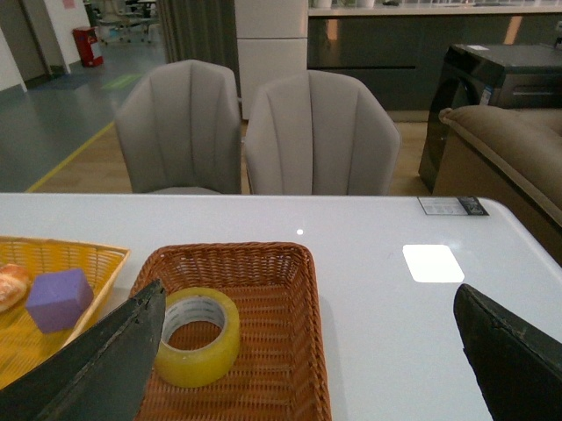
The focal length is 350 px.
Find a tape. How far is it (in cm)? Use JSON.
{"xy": [198, 358], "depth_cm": 39.1}
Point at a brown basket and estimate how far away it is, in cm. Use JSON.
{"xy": [224, 251], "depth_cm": 54.2}
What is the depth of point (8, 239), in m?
0.566
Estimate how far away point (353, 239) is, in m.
0.687
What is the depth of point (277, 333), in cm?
47.9
